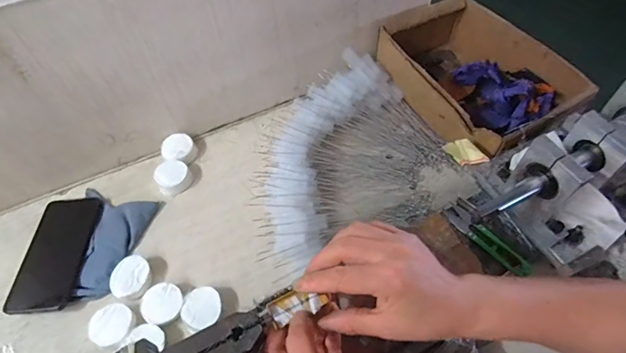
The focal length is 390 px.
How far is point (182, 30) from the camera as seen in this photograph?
0.504 metres

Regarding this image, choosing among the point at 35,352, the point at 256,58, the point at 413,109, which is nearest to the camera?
the point at 35,352

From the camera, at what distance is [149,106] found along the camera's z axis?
565 millimetres

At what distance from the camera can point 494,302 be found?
30.6 centimetres

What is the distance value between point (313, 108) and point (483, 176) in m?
0.256

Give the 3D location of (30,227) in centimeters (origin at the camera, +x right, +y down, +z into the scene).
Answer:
(-39.1, 7.0, 54.5)

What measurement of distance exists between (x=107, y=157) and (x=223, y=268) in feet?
0.833

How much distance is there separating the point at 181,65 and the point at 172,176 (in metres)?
0.157

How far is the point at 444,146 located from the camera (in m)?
0.580

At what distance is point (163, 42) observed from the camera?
1.661 feet

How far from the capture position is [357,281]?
0.969 feet

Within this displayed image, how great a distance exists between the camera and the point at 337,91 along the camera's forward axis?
60.4 cm

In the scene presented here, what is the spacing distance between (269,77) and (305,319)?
0.418 metres

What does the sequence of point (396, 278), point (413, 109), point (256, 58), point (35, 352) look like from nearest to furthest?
point (396, 278) → point (35, 352) → point (256, 58) → point (413, 109)

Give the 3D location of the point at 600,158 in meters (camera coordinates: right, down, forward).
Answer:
(0.309, -0.019, 0.423)

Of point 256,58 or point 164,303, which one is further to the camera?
point 256,58

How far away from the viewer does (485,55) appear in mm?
718

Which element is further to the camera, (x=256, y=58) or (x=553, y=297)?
(x=256, y=58)

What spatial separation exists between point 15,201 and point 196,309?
0.334 m

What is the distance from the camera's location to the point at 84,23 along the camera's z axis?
455 millimetres

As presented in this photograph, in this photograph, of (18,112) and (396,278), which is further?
(18,112)

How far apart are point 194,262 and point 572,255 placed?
0.452 meters

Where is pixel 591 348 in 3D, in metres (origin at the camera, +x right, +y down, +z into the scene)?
(0.220, 0.135, 0.312)
